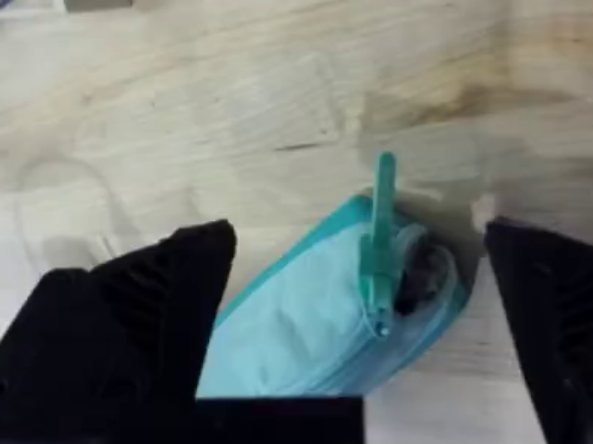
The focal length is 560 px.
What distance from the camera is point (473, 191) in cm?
24.4

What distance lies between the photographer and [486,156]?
0.766 ft

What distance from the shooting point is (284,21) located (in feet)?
0.884

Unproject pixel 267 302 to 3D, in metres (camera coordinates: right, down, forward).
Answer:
(-0.013, 0.038, 0.270)

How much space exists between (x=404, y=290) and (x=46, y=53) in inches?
12.29

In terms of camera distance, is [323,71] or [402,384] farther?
[402,384]

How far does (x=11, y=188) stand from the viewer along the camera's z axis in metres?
0.506

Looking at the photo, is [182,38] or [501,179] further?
[182,38]

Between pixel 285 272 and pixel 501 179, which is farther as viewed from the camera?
pixel 285 272

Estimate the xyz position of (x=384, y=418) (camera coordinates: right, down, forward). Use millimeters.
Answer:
(54, 120, 339)

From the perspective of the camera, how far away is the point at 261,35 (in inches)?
11.05

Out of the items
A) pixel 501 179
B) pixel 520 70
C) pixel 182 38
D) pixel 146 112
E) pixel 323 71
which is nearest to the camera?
pixel 520 70

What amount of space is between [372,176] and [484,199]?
58mm

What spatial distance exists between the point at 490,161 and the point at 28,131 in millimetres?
367

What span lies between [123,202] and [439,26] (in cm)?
27.1

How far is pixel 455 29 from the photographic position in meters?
0.220

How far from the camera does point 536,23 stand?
200mm

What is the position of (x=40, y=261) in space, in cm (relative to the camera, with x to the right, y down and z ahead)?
(-22.8, 3.5, 52.7)

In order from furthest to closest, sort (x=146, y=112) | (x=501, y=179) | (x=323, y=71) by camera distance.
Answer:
(x=146, y=112) → (x=323, y=71) → (x=501, y=179)

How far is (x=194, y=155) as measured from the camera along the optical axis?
347 millimetres

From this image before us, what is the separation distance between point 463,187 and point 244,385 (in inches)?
5.16

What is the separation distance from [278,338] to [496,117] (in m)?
0.133

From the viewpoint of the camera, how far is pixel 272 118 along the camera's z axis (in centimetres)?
29.8
